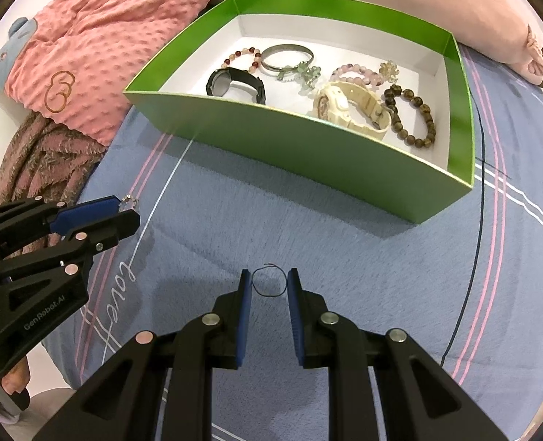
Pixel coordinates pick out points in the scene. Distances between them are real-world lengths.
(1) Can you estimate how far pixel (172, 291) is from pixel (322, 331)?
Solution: Close to 14.0cm.
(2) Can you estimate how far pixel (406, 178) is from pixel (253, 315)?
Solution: Close to 13.5cm.
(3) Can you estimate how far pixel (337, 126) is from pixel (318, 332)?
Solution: Close to 9.1cm.
